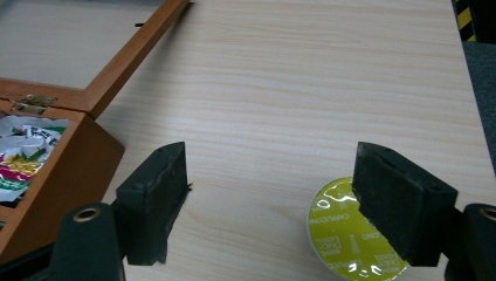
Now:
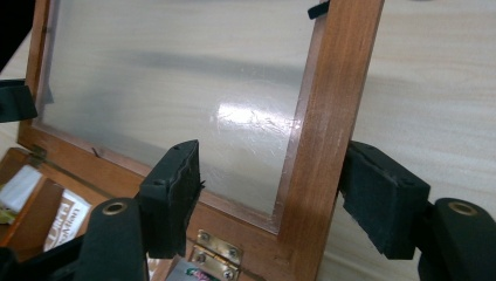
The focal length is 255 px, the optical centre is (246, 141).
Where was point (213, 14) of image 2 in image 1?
out of view
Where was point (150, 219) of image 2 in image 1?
on the gripper
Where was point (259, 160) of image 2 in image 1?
hidden
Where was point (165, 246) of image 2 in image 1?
on the gripper
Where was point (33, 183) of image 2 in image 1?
out of view
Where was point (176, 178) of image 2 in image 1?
on the gripper
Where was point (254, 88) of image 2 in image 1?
[100, 41]
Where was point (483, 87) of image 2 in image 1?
[231, 35]
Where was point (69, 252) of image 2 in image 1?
on the gripper
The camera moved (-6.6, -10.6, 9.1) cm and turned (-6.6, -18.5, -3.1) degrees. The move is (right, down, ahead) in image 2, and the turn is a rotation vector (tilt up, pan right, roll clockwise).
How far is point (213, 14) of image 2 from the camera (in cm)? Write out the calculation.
Same point in image 1: out of view, so can't triangulate
Estimated depth ≈ 26.2 cm
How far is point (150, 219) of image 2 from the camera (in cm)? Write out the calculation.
Same point in image 1: it moves with the camera, so can't triangulate
Estimated depth ≈ 7.0 cm
